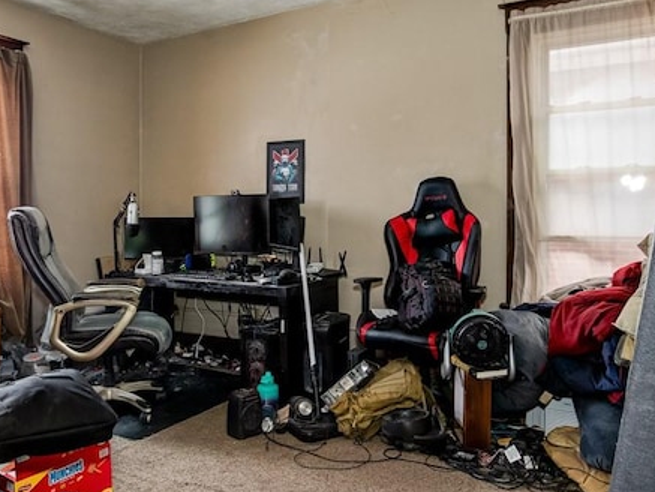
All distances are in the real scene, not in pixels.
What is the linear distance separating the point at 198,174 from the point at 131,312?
77.1 inches

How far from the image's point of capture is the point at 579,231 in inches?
130

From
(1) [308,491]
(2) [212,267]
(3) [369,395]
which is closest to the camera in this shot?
(1) [308,491]

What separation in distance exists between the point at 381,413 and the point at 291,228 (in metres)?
1.42

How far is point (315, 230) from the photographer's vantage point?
407 centimetres

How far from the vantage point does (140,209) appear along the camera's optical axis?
15.6 ft

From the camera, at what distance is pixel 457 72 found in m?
3.59

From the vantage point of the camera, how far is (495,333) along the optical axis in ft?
8.24

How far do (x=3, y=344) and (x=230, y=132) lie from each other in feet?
7.32

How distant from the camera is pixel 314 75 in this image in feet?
13.2

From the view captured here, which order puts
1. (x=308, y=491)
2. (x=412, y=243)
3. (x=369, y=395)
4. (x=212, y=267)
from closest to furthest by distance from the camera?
(x=308, y=491)
(x=369, y=395)
(x=412, y=243)
(x=212, y=267)

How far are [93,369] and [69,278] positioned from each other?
0.86 meters

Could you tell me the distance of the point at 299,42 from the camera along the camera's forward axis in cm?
407

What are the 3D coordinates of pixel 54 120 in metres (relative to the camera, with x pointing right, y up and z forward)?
(-2.05, 0.94, 4.02)

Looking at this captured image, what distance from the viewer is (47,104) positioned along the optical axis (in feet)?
13.0

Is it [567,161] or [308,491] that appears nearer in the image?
[308,491]

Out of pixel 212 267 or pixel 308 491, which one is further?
pixel 212 267

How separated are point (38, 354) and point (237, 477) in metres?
1.72

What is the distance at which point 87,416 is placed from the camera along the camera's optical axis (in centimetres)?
167

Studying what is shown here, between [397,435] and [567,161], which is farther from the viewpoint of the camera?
[567,161]

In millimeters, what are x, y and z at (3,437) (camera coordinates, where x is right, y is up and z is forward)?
(-904, -533, 1492)

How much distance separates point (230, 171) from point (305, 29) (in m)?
1.21

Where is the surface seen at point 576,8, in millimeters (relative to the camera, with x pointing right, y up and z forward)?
(1394, 1343, 3256)
